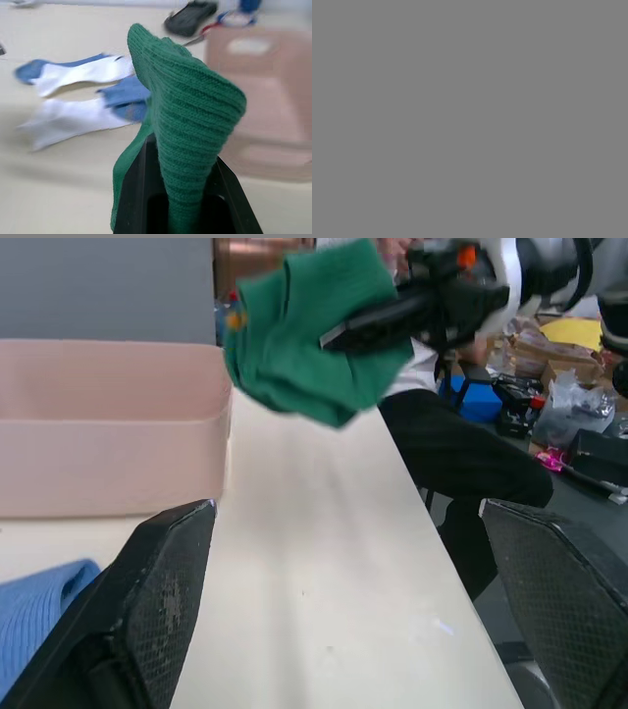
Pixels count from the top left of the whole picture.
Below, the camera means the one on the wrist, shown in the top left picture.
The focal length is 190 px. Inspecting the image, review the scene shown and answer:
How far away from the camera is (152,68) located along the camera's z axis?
0.07 m

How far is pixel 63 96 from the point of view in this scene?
35.9 centimetres

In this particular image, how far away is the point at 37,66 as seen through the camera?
1.340ft

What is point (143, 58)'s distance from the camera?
0.07m

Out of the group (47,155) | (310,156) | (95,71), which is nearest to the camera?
(310,156)

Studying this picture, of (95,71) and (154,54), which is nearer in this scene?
(154,54)

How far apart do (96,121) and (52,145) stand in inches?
2.91

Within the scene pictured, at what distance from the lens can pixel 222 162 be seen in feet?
0.23

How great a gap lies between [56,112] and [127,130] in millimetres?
130

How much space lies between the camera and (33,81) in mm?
387

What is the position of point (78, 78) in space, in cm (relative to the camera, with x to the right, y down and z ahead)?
(-15.3, -7.6, 37.3)

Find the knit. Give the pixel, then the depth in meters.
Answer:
[187, 132], 0.054 meters

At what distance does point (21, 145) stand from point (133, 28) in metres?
0.29

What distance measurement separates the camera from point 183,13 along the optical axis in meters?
0.53

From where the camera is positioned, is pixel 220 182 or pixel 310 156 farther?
pixel 310 156

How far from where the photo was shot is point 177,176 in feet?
0.18

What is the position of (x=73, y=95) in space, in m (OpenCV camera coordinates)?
(-0.157, -0.040, 0.359)

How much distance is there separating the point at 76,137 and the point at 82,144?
0.79 inches
